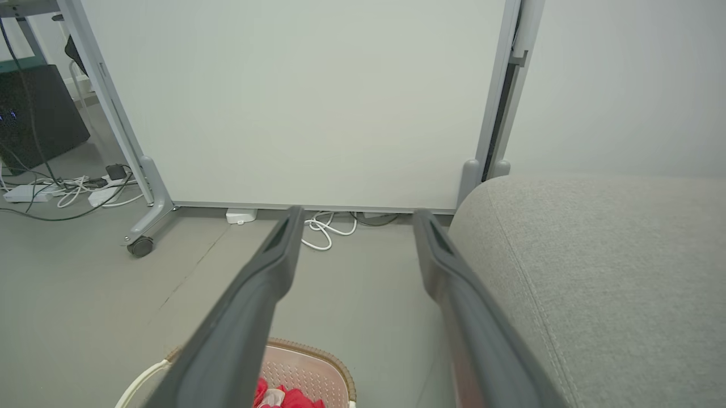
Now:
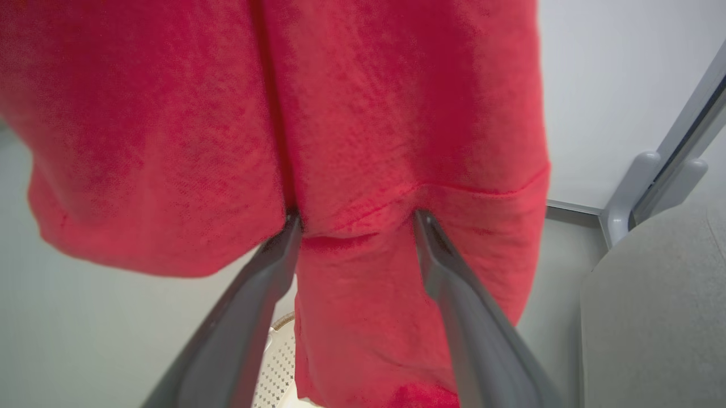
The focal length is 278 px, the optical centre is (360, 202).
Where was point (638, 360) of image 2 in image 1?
hidden
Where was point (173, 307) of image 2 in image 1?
[70, 380]
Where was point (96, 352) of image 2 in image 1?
out of view
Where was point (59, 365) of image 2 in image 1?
out of view
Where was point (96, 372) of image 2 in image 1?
out of view
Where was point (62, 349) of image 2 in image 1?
out of view
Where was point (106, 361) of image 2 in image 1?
out of view
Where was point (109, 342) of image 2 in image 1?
out of view
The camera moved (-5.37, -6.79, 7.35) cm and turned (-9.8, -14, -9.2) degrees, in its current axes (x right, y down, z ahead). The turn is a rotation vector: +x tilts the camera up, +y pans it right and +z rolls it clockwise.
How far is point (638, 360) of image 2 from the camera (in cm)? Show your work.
Match in image 1: hidden, so can't triangulate
Depth ≈ 24.2 cm
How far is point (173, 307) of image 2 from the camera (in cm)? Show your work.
Match in image 1: (70, 380)
Lens distortion: too large to triangulate
Depth ≈ 60.3 cm
